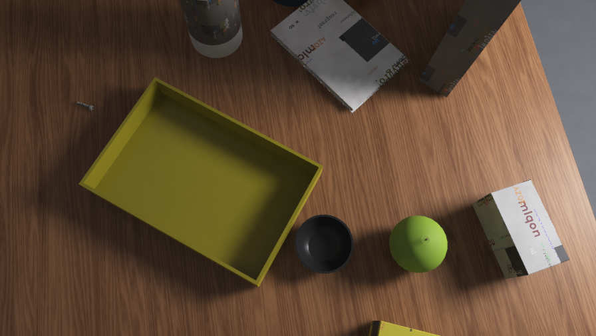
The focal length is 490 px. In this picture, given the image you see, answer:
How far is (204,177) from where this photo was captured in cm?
75.3

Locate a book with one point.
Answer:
[340,49]

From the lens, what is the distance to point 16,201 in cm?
73.3

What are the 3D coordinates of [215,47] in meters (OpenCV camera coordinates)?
(-0.132, -0.194, 0.785)

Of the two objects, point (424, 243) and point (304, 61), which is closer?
point (424, 243)

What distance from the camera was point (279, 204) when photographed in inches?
29.36

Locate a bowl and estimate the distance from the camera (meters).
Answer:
(324, 244), 0.729 meters

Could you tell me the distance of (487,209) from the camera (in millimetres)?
718

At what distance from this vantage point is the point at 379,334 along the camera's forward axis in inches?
25.05

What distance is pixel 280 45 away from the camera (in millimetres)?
830

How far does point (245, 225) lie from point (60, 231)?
27.2 centimetres

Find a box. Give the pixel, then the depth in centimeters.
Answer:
(519, 230), 68.1 centimeters

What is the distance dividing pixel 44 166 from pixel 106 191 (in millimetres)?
107

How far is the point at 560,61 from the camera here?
5.403 feet

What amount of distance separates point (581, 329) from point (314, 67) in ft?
1.850

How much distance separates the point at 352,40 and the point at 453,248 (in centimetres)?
37.5

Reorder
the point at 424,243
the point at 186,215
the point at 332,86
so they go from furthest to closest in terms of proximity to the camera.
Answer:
the point at 332,86, the point at 186,215, the point at 424,243

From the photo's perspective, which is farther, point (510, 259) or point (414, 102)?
point (414, 102)

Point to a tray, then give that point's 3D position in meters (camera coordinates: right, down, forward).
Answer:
(204,180), at (-0.144, 0.019, 0.752)

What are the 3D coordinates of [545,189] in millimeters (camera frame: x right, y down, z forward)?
(393, 34, 774)

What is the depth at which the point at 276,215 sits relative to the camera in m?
0.740
